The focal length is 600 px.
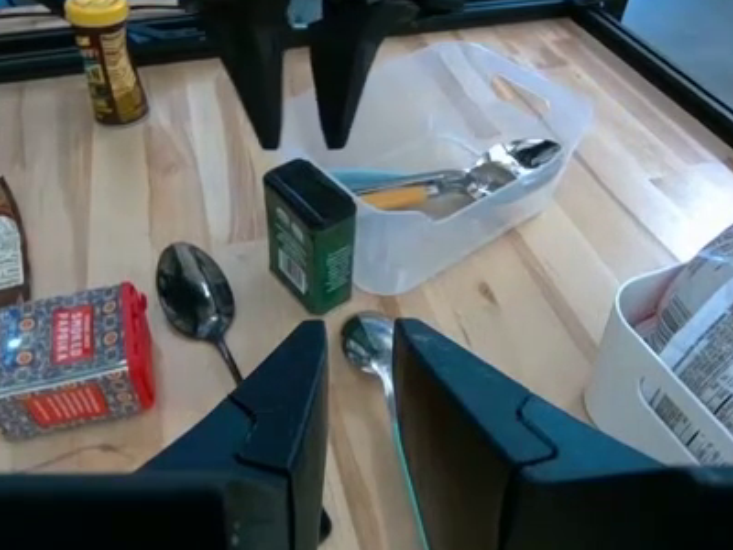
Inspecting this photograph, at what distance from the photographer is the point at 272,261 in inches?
15.36

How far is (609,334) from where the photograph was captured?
304mm

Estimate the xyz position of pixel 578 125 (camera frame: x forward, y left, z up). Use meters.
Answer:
(0.540, -0.186, 0.133)

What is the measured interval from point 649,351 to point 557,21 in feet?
1.783

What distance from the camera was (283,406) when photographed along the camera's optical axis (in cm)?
7.2

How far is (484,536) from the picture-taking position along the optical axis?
6.8cm

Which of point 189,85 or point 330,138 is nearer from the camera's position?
point 330,138

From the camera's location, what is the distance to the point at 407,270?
402mm

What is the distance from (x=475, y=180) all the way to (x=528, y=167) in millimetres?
40

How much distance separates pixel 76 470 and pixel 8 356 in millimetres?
69

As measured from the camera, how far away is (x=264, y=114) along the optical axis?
0.883 ft

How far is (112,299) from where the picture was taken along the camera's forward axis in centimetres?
32.3

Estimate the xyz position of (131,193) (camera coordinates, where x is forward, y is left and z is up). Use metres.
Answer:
(0.454, 0.186, 0.064)

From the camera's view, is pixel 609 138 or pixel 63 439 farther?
pixel 609 138

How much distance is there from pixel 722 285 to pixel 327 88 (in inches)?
8.10

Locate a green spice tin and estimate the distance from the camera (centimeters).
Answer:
(312, 237), 33.0 centimeters

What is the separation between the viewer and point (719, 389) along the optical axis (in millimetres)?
266

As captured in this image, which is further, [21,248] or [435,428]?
[21,248]
